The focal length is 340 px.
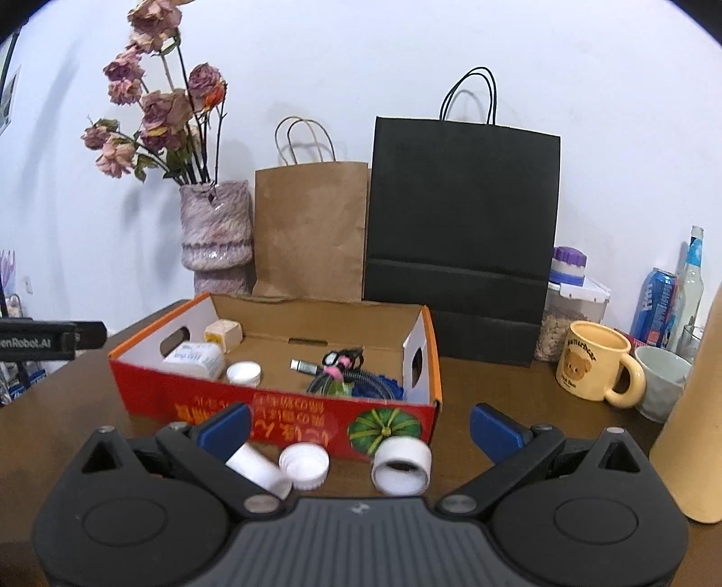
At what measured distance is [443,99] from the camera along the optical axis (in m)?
0.44

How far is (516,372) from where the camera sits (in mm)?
428

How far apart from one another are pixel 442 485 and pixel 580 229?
47.2cm

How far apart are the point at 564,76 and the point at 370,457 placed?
0.63 meters

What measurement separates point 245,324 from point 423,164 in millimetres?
346

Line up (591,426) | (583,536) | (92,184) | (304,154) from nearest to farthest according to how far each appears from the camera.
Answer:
(583,536), (591,426), (304,154), (92,184)

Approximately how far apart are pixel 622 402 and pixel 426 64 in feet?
1.89

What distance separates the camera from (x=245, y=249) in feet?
1.78

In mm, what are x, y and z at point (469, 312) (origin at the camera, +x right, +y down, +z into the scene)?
(147, -19, 444)

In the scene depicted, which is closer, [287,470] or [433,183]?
[287,470]

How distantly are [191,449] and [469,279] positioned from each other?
1.356 ft

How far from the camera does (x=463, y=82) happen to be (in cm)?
42.0

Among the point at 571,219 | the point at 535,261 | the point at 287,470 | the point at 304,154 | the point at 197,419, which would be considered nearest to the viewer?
the point at 287,470

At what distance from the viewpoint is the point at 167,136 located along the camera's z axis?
0.37 metres

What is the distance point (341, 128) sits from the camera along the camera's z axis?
49.5 centimetres

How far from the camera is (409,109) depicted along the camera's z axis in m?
0.46

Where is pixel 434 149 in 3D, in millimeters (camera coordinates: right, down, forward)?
(93, -230, 386)

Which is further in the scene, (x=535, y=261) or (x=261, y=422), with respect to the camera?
(x=535, y=261)

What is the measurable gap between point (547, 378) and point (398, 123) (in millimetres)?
401

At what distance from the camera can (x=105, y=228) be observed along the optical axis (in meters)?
0.70

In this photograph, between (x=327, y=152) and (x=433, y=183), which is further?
(x=327, y=152)

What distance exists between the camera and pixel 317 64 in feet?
1.49

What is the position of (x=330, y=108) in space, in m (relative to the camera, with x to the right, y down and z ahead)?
(-0.055, -0.372, 0.484)
